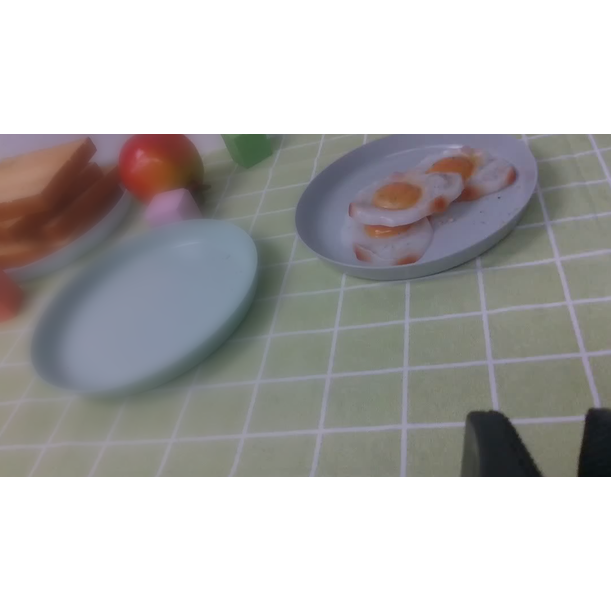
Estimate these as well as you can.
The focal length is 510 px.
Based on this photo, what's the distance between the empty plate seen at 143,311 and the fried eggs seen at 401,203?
22.3 cm
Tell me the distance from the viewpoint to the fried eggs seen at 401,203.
38.3 cm
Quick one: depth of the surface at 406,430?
27.0 cm
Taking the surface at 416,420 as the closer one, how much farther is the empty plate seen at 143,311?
15.5 cm
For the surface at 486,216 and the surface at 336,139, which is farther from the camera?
the surface at 336,139
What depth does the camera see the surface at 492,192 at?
38.8 cm
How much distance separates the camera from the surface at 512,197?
37.7 cm
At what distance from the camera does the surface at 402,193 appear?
39.0 cm
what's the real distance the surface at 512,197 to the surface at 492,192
1.7 cm
